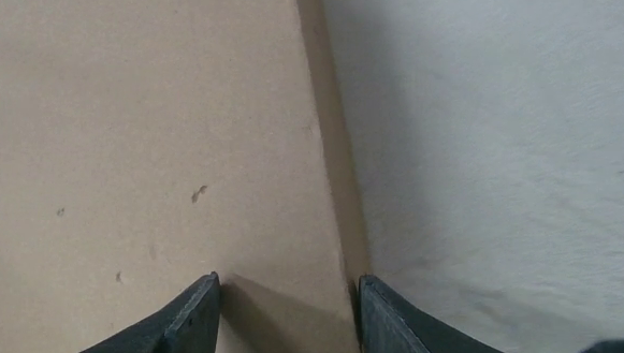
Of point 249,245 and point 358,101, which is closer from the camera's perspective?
point 249,245

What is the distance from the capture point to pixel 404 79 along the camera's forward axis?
0.666ft

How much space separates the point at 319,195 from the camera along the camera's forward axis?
143mm

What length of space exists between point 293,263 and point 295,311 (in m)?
0.015

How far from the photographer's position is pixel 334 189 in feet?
0.494

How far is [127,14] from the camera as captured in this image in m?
0.177

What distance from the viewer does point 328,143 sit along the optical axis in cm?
15.6

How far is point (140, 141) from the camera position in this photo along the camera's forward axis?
0.553 ft

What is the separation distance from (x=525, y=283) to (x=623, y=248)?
35mm

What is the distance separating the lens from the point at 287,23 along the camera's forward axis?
155mm

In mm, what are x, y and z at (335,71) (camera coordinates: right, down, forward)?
(10, -47, 209)

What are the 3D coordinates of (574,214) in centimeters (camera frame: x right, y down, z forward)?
(9.8, 1.4, 17.7)

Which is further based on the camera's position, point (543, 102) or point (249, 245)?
point (543, 102)

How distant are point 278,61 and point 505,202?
0.340 feet

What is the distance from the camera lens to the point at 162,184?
163mm

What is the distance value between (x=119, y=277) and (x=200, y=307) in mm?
68

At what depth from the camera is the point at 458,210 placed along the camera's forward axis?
19.0cm

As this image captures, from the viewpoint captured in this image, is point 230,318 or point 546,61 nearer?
point 230,318

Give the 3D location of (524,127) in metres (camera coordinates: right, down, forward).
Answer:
(0.083, -0.019, 0.185)

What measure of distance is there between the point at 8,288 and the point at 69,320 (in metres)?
0.036

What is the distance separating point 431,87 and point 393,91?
0.016 meters
